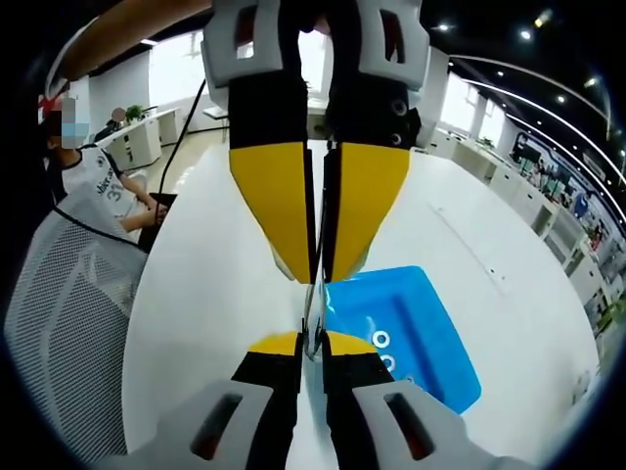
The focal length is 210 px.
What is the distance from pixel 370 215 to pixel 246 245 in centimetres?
25.3

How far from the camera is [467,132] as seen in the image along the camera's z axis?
3.640 meters

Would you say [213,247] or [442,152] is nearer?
[213,247]

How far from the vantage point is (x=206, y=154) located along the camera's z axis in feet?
1.862

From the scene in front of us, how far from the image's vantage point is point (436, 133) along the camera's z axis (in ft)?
8.471

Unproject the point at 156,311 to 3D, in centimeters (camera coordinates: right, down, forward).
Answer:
(-19.0, 8.7, 18.4)

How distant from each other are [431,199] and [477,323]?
0.351 m

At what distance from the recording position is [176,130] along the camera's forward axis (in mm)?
2905

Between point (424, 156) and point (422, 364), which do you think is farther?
point (424, 156)

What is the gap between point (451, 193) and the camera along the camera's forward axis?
528 millimetres

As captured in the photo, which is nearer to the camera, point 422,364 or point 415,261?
point 422,364

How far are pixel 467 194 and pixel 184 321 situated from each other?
805mm

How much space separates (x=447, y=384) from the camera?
0.455 feet

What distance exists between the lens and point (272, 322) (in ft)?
0.673

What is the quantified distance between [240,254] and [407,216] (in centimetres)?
32.0

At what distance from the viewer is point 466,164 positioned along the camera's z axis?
2217mm

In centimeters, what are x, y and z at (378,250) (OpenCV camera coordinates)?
(9.7, 1.7, 30.7)

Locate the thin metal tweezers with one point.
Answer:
(313, 318)
